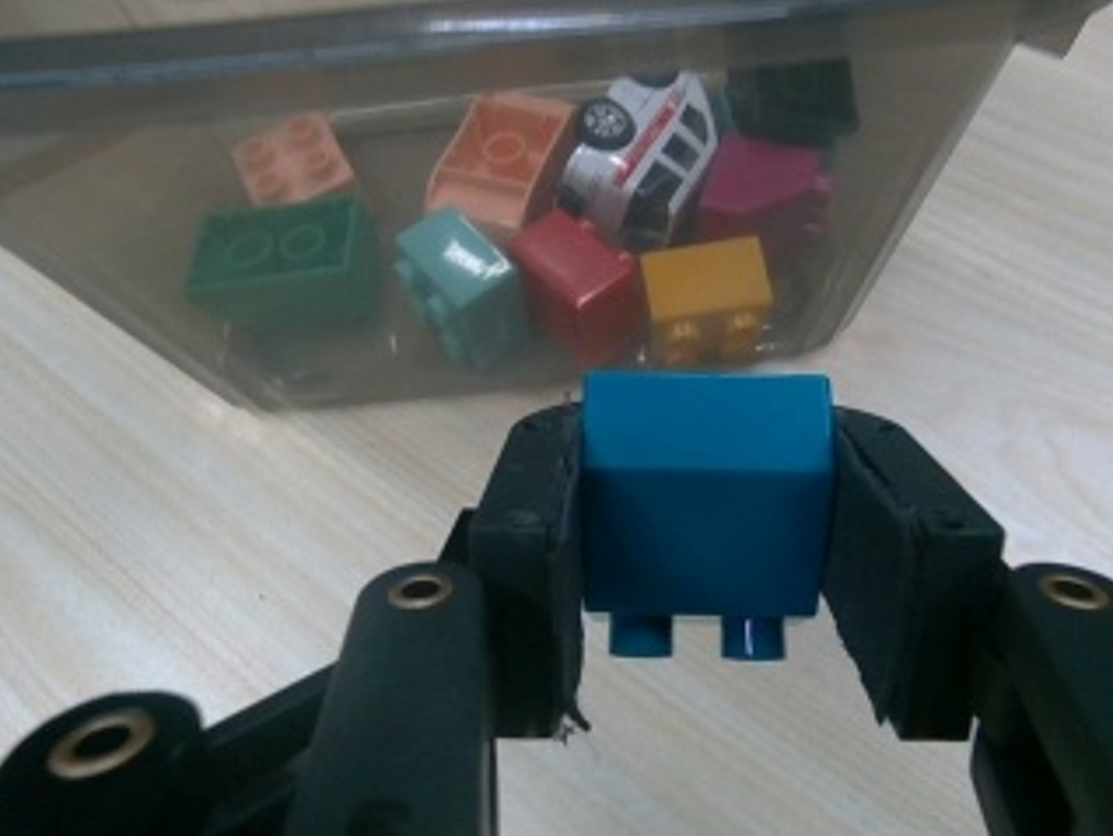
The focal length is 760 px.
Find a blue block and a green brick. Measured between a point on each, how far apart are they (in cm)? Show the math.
Blue block: pixel (705, 445), depth ≈ 9.5 cm
Green brick: pixel (285, 267), depth ≈ 15.7 cm
Difference in the image plane ≈ 8.8 cm
Depth difference = 15.7 − 9.5 = 6.2 cm
Straight-line distance = √(difference in the image plane² + depth difference²) = √(8.8² + 6.2²) = 10.8 cm
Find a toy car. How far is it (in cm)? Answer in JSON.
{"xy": [645, 127], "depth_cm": 13.2}
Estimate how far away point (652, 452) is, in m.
0.095
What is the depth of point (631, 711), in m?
0.183
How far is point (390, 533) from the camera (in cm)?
20.6
